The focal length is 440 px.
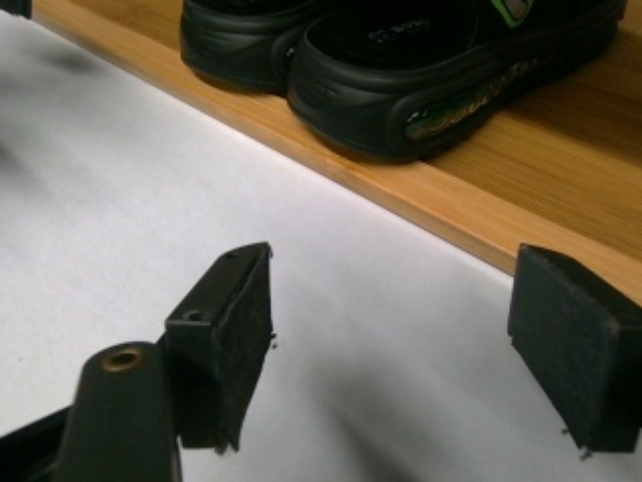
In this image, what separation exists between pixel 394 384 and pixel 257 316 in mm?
55

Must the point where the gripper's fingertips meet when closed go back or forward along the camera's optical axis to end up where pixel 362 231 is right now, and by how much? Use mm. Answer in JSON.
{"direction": "forward", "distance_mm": 44}

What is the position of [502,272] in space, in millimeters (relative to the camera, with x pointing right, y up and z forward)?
(59, -10, 138)

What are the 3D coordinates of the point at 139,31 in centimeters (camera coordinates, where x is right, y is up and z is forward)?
(-10.4, 12.1, 25.6)

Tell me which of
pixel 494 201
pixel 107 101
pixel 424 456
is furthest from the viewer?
pixel 107 101

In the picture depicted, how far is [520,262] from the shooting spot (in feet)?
0.301

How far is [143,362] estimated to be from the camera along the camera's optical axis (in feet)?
0.208

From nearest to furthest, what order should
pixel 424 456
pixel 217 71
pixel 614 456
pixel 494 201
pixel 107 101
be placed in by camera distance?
pixel 614 456 < pixel 424 456 < pixel 494 201 < pixel 217 71 < pixel 107 101

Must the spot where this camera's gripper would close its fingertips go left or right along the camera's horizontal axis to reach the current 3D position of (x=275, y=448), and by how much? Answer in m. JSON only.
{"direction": "left", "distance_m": 0.028}

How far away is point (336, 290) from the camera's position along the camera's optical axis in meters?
0.142

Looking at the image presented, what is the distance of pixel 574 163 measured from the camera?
0.156 metres

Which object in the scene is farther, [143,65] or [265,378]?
[143,65]

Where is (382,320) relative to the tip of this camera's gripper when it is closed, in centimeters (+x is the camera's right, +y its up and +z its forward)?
(0.3, -1.8, 2.2)

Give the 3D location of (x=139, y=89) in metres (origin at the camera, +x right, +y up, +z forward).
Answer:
(-0.093, 0.078, 0.229)

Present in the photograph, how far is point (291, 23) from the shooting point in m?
0.180

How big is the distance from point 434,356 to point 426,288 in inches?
0.90

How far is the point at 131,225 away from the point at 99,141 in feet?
0.200

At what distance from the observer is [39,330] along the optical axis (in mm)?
148

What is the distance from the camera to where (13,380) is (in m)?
0.139

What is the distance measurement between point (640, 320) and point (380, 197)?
10.3 centimetres

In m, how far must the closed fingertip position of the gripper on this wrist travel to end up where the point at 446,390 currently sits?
0.040

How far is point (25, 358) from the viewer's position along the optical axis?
5.62 inches

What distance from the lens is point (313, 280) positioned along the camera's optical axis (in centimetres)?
14.6

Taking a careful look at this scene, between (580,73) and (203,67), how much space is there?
6.66 inches

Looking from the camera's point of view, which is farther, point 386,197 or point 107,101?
point 107,101

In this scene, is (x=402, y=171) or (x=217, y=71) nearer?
(x=402, y=171)

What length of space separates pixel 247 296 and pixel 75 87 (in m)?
0.216
